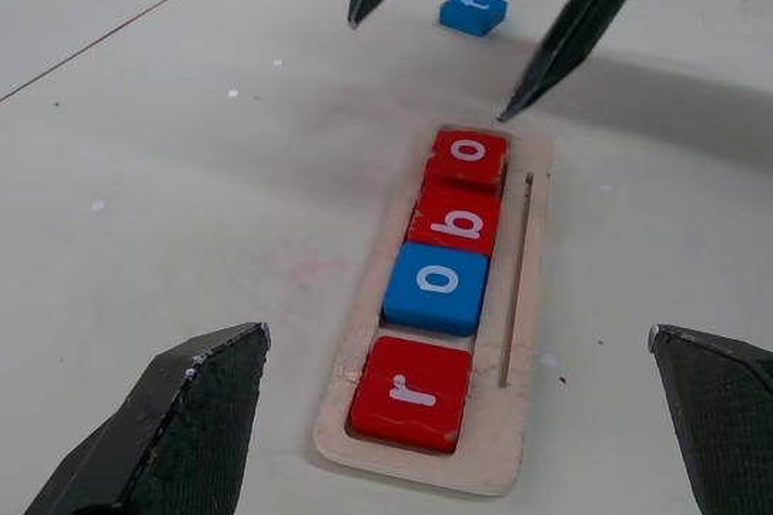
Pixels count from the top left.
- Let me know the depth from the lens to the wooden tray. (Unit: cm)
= 16.6
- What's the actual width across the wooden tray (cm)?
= 6.0
